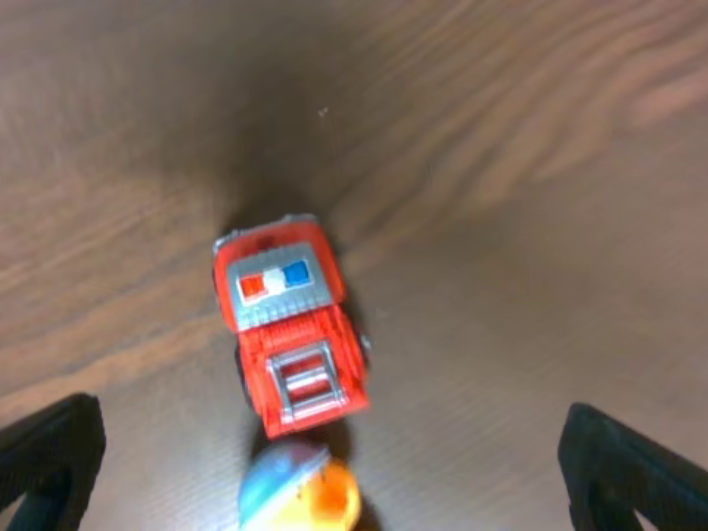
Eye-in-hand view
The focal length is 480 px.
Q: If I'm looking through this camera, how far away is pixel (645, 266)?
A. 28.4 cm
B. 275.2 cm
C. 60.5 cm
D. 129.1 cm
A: A. 28.4 cm
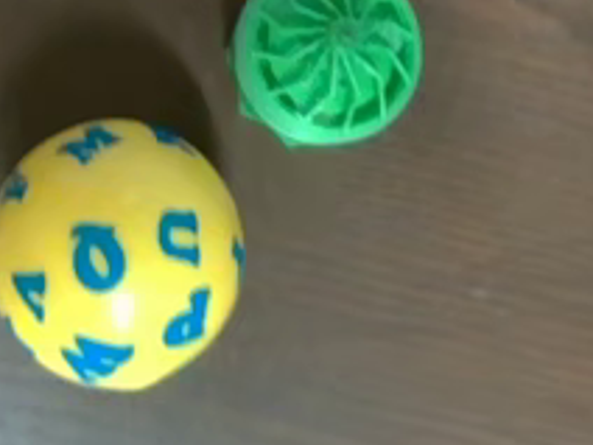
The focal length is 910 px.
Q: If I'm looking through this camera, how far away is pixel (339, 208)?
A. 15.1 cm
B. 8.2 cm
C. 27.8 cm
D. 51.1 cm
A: C. 27.8 cm
